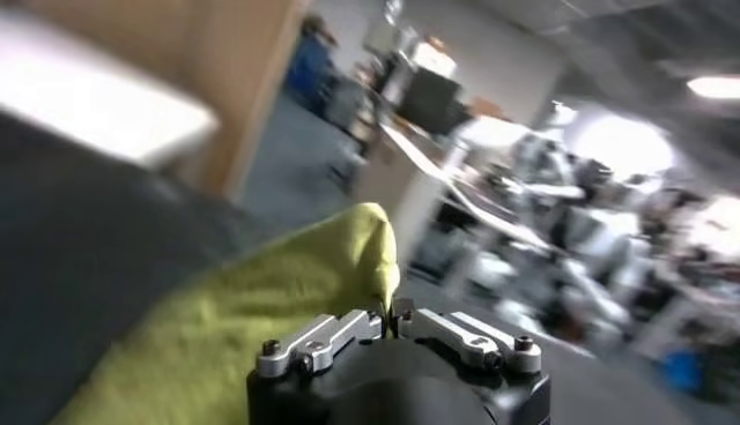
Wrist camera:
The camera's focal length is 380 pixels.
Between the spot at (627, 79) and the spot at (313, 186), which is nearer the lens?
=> the spot at (313, 186)
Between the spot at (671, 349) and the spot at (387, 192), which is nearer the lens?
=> the spot at (387, 192)
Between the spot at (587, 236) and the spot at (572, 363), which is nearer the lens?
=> the spot at (572, 363)
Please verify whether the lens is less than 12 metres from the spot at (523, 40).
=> yes
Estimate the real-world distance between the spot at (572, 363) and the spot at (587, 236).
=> 1.50 metres
